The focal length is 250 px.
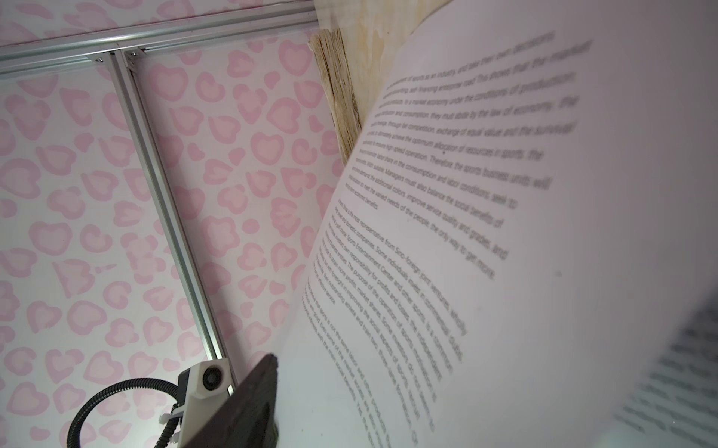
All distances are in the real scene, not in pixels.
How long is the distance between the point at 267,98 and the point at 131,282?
0.477 metres

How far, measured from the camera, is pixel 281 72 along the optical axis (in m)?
0.556

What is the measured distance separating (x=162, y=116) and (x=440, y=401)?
0.670m

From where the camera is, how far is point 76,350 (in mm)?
537

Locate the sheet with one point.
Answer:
(466, 232)

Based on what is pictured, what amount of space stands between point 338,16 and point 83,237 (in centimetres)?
64.1

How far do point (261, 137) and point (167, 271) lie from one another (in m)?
0.347

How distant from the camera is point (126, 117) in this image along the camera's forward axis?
48.2 centimetres

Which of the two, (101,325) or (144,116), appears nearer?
(144,116)

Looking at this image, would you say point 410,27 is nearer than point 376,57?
Yes

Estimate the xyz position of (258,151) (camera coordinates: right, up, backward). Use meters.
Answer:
(-0.221, 0.154, -0.564)

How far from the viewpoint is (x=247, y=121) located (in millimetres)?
554

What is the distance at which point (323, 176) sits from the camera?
0.594m

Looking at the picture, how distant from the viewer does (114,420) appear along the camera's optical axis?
57.7cm

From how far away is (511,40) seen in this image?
7.5 centimetres

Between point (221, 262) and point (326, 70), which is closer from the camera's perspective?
point (326, 70)

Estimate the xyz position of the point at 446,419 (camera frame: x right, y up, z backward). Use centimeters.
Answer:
(3.2, -6.5, -9.0)

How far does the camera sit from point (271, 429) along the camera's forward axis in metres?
0.085
